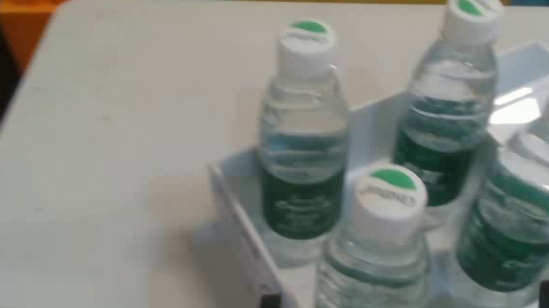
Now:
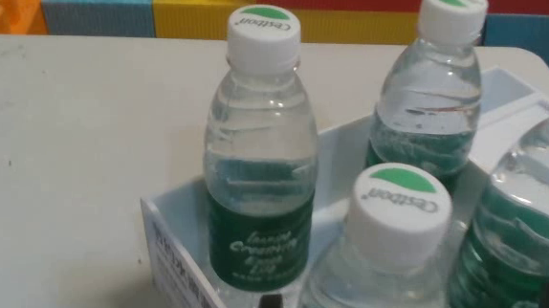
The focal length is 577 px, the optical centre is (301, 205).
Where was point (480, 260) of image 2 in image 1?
[479, 225]
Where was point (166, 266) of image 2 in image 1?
[226, 215]
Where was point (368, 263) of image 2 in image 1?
[365, 237]
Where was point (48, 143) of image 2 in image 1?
[134, 99]
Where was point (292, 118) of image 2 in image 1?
[327, 108]
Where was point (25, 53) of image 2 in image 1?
[113, 12]
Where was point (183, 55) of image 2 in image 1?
[249, 15]
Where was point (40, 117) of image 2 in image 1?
[127, 74]
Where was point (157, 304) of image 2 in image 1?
[219, 242]
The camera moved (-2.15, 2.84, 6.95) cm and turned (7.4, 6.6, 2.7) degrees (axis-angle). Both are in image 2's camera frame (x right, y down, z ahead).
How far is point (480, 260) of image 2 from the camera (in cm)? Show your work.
In image 1: (479, 225)
Lens distortion: small
Without the rotation = (479, 225) rotated by (-7.4, -6.6, -2.7) degrees = (412, 292)
Parallax in x = 412 - 480 = -68 px
Pixels from centre = 412 - 301 = 111 px
Depth = (focal length × move right - pixels from centre × move ahead) / parallax = (577 × (-2.15) - 111 × 6.95) / (-68) = (-1240.55 - 771.45) / (-68) = -2012 / (-68) = 29.6 cm
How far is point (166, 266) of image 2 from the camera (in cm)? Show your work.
In image 1: (226, 215)
Lens distortion: small
Without the rotation = (226, 215) rotated by (-7.4, -6.6, -2.7) degrees = (158, 297)
Parallax in y = 297 - 266 = 31 px
Pixels from centre = 297 - 205 = 92 px
Depth = (focal length × move down - pixels from centre × move ahead) / parallax = (577 × 2.84 - 92 × 6.95) / 31 = (1638.68 - 639.4) / 31 = 999.28 / 31 = 32.2 cm
